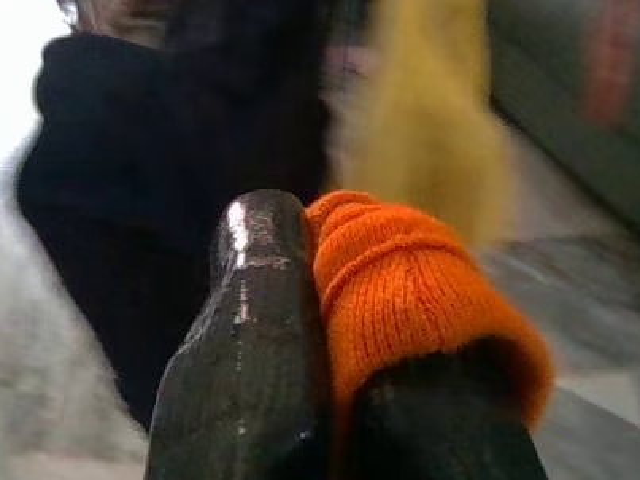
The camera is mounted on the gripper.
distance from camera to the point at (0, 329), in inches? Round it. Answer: That's 40 in.
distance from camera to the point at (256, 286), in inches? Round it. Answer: That's 3 in.
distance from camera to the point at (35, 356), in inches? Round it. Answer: That's 39 in.
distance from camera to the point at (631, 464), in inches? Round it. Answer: That's 36 in.
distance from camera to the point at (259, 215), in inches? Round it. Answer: That's 3 in.
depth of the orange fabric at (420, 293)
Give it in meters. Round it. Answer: 0.06 m.
